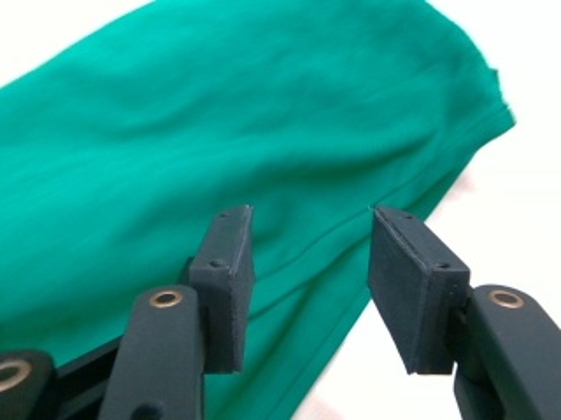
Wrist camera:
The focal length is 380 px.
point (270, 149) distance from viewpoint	16 cm
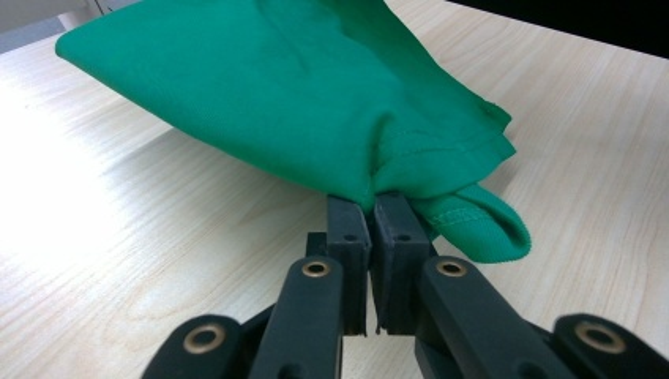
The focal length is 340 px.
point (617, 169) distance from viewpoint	22 cm
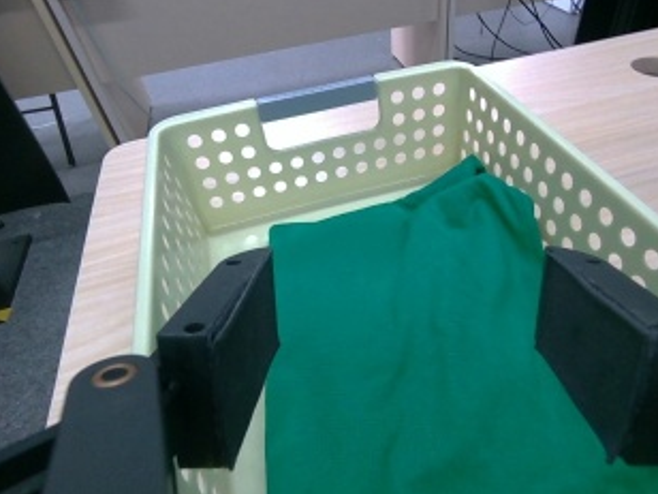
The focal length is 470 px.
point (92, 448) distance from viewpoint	6 cm
